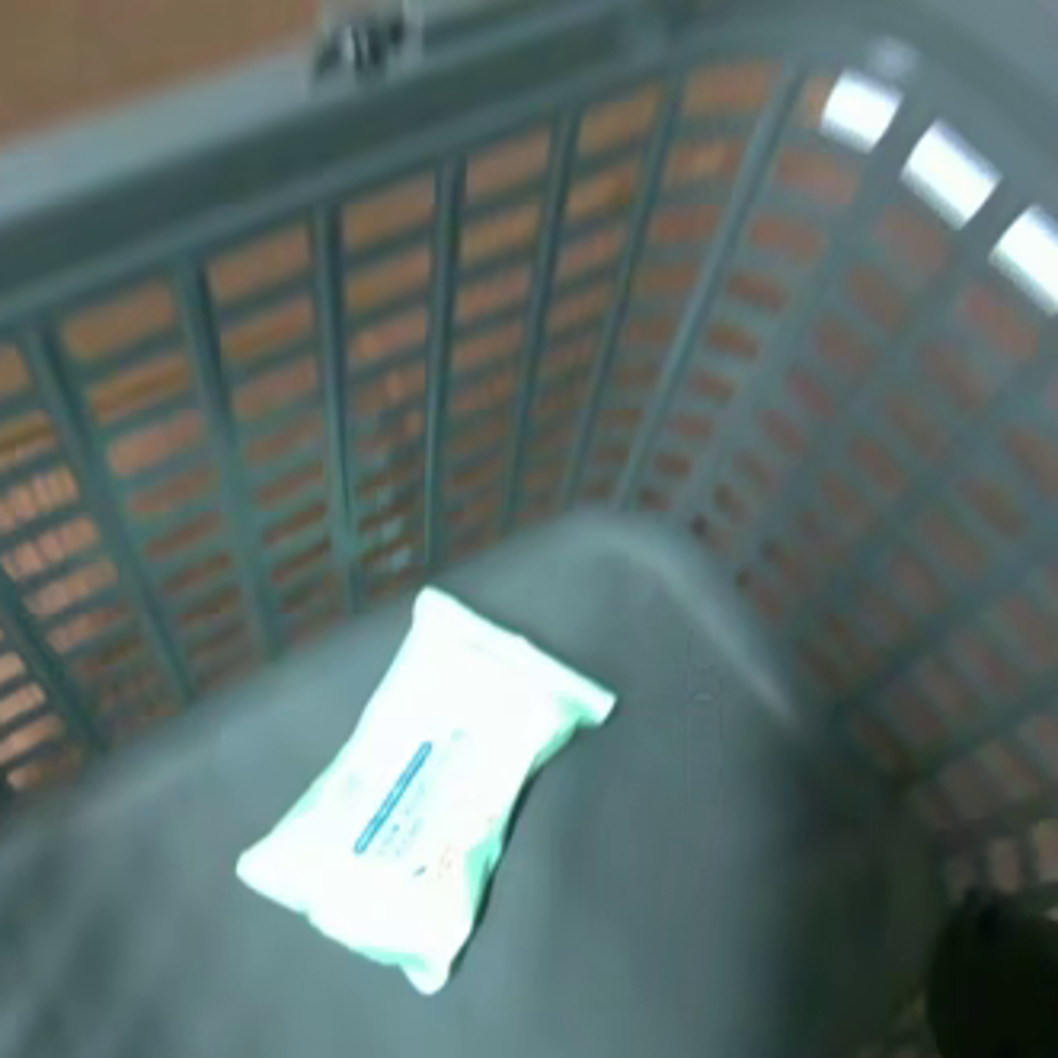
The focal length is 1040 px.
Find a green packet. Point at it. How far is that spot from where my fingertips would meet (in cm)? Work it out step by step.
Where the fingertips would meet: at (422, 944), depth ≈ 9.5 cm
Green packet: at (378, 858), depth ≈ 36.7 cm
Ahead = object depth − fingertip depth = 36.7 − 9.5 = 27.2 cm
Right of the fingertips ≈ -1.8 cm
Down from the fingertips ≈ 6.6 cm
Total distance = √(ahead² + right² + down²) = √(27.2² + (-1.8)² + 6.6²) = 28.0 cm
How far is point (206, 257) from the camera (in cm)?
23.6
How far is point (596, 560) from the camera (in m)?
0.446
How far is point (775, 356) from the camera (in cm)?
35.2
